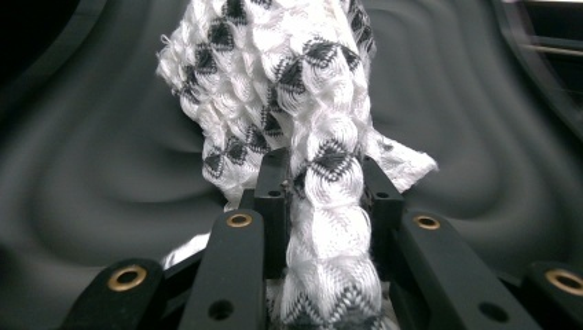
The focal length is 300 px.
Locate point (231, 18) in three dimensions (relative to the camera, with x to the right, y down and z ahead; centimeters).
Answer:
(-2.1, -5.3, 10.7)

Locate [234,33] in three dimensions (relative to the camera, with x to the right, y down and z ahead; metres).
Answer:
(-0.020, -0.048, 0.108)

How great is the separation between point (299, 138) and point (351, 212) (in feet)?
0.086

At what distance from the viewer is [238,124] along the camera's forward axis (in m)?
0.120

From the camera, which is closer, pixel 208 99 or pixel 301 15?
pixel 301 15

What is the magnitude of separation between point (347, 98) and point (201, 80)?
0.244 ft

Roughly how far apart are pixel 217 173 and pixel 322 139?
6.7 cm

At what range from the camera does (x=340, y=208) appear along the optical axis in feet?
0.245

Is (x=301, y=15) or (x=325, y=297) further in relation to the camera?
(x=301, y=15)

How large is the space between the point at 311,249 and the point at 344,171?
2.1 centimetres

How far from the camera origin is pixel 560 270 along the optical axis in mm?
62

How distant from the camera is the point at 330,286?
0.064m

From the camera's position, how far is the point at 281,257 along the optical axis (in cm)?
8.1

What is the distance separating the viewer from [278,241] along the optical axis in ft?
0.263

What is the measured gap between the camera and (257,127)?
11.1 centimetres

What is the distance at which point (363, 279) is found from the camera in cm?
6.5

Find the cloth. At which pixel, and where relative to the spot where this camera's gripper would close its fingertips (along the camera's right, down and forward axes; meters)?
(289, 90), offset (-0.009, -0.030, -0.025)

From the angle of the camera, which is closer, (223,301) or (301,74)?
(223,301)
